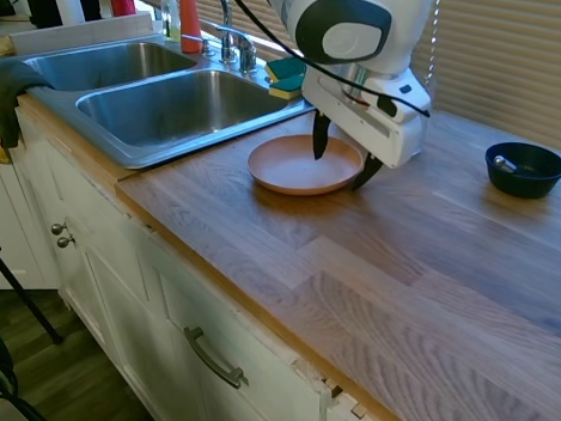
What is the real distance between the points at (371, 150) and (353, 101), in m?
0.075
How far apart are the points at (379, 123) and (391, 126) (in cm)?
2.8
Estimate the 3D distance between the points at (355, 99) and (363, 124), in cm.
4.1
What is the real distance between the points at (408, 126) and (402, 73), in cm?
6.6
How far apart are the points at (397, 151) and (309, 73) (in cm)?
18.1
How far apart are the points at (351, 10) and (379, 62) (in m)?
0.099
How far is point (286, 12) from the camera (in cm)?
51.9
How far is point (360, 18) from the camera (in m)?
0.491
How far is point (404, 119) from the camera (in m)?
0.582
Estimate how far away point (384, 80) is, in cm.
58.7
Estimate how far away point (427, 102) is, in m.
0.608
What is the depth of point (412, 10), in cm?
52.6
